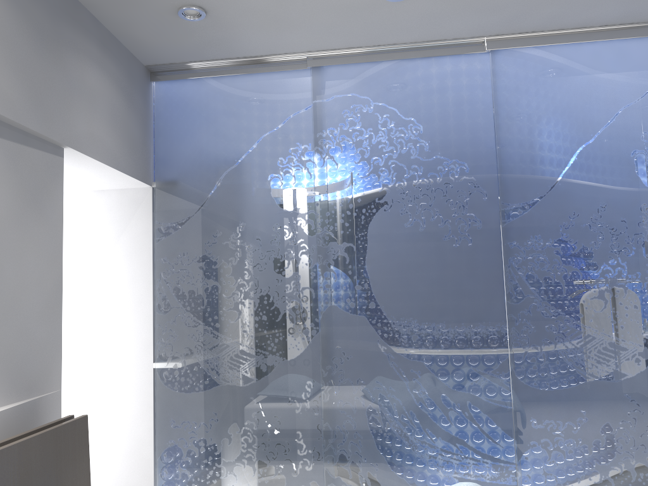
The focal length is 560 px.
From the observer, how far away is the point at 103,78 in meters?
2.96

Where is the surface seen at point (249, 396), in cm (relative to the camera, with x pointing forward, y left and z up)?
(334, 44, -91)

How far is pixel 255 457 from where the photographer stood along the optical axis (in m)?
3.30

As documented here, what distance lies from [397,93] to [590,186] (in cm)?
122

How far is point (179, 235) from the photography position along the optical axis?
3.48 metres

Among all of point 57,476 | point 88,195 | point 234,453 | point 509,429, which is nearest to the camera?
point 57,476

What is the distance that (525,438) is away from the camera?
3080mm

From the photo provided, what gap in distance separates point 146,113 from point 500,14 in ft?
7.10

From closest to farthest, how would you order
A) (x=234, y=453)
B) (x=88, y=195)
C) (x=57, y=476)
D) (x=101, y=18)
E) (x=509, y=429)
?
(x=57, y=476)
(x=101, y=18)
(x=509, y=429)
(x=234, y=453)
(x=88, y=195)

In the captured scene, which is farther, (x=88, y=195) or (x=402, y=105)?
(x=88, y=195)

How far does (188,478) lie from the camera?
3.34 metres

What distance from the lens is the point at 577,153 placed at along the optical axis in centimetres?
318

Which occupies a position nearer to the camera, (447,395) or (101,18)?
(101,18)

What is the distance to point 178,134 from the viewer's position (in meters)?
3.54

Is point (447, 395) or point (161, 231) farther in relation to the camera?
point (161, 231)

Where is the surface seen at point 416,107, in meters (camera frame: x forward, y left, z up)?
(3.34, -0.55, 0.81)

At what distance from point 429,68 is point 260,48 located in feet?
3.32

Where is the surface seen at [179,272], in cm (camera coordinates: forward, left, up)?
(346, 89, -18)

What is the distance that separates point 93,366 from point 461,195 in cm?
248

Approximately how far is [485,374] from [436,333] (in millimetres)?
346

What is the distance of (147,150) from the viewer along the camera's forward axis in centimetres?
351

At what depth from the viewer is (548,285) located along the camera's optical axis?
124 inches

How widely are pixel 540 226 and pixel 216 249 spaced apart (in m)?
1.91
